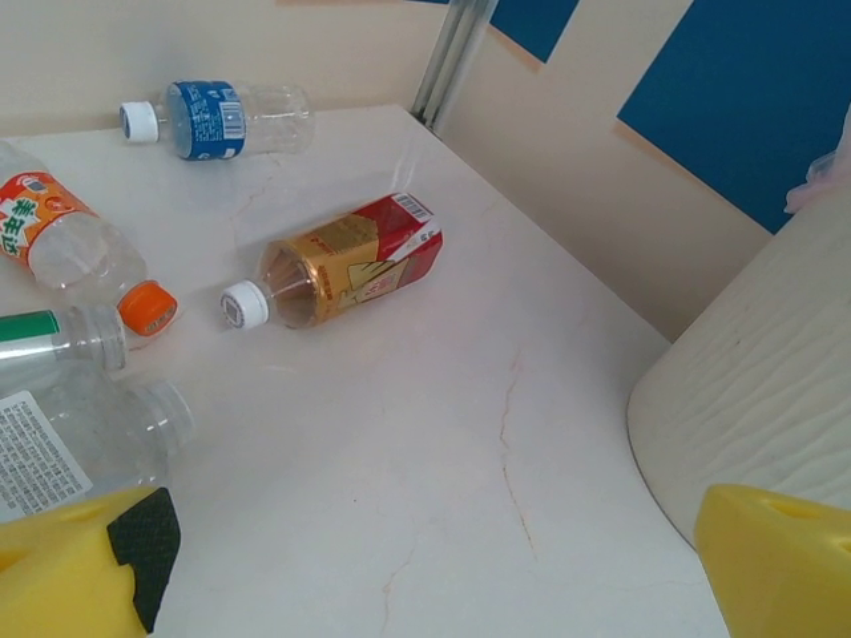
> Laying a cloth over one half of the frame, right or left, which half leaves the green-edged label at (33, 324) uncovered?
Right
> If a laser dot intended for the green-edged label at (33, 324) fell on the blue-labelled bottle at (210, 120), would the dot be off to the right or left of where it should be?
Right
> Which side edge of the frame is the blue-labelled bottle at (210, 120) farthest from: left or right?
Right
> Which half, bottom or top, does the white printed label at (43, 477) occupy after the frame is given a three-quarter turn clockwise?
Bottom
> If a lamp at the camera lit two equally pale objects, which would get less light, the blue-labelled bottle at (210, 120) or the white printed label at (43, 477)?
The blue-labelled bottle
